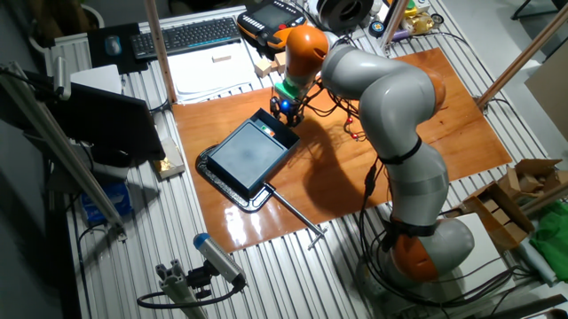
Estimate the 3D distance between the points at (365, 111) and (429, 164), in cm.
19.3
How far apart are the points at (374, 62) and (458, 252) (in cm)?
50.3
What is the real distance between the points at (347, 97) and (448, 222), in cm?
40.8
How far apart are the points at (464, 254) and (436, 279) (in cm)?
9.4
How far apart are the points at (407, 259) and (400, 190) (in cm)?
16.3
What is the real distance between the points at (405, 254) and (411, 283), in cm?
7.8
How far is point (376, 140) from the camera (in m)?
0.91
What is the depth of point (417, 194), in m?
0.93
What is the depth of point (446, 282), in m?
0.98
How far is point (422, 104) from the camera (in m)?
0.88
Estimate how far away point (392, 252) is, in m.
0.98
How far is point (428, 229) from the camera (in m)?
0.94
